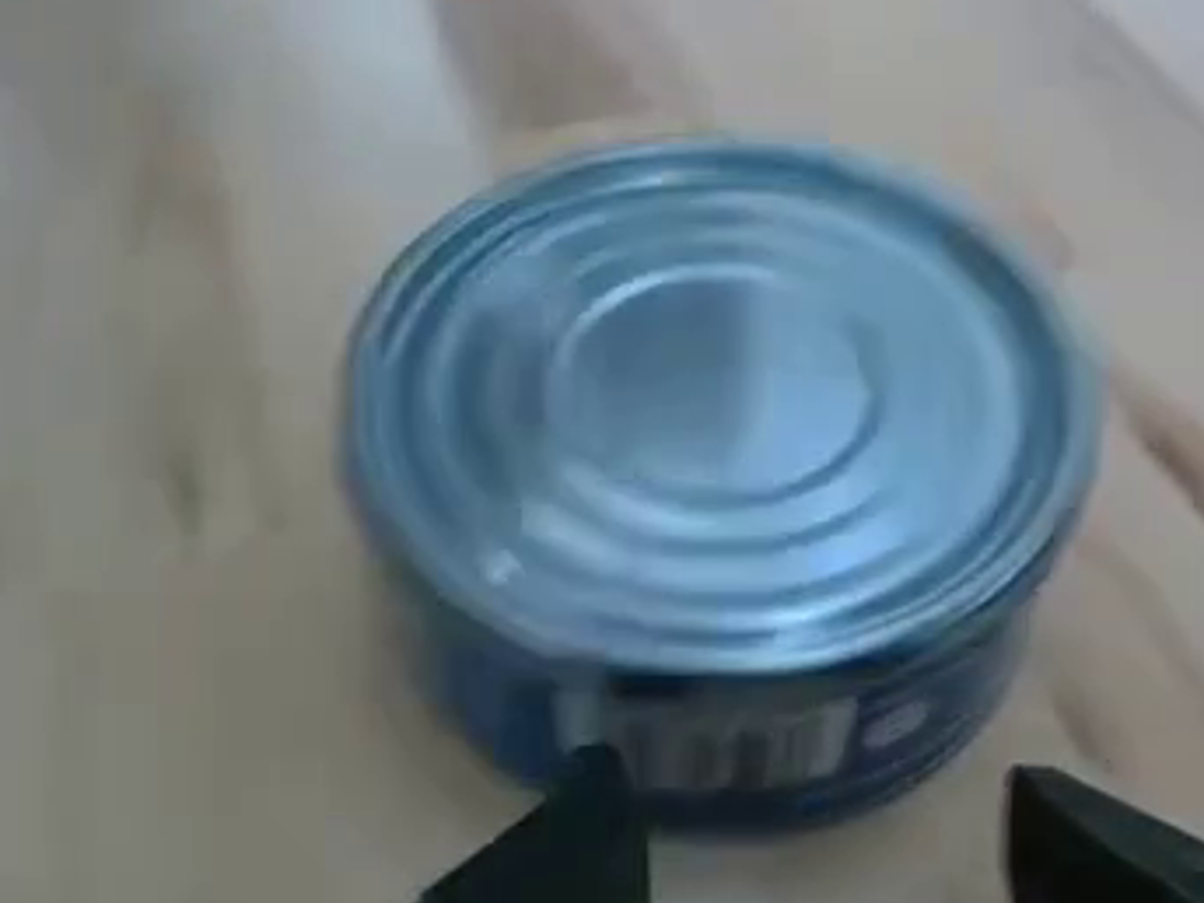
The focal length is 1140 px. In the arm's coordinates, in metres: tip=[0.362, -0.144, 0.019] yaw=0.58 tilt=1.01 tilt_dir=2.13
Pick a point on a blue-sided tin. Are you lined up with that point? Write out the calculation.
Blue-sided tin: pixel (722, 400)
Spot straight below the gripper: (824, 889)
Offset right in the image ≈ -0.012 m
Offset up in the image ≈ 0.036 m
Image right, in the arm's axes = (cos(yaw), sin(yaw)) = (cos(0.58), sin(0.58)) = (0.836, 0.548)
Image up, in the arm's axes = (-sin(yaw), cos(yaw)) = (-0.548, 0.836)
Move = offset right × image right + offset up × image up = -0.012 × (0.836, 0.548) + 0.036 × (-0.548, 0.836) = (-0.030, 0.024) m
Target = tip + move = (0.362, -0.144) + (-0.030, 0.024) = (0.332, -0.120) m
Length of the move = √((-0.030)² + 0.024²) = 0.038 m
Lined up (within 0.02 m)? 0.038 ≥ 0.02, so no
